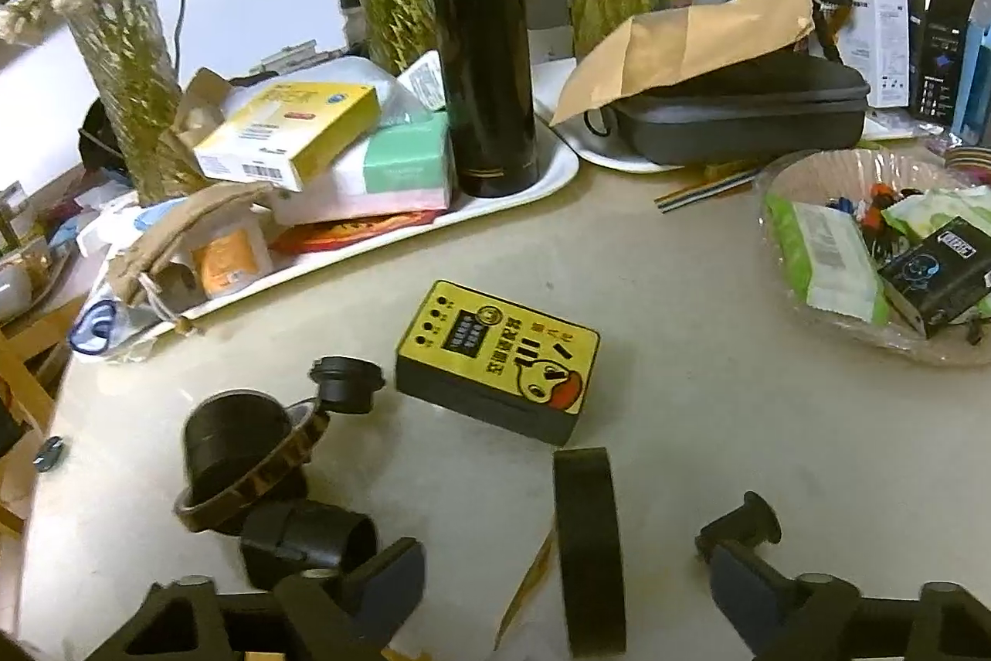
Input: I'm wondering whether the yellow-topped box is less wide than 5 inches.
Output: Yes.
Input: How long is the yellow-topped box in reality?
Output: Approx. 3.4 inches.
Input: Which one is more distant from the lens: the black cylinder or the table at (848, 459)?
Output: The table.
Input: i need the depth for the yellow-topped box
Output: Approx. 10.0 inches.
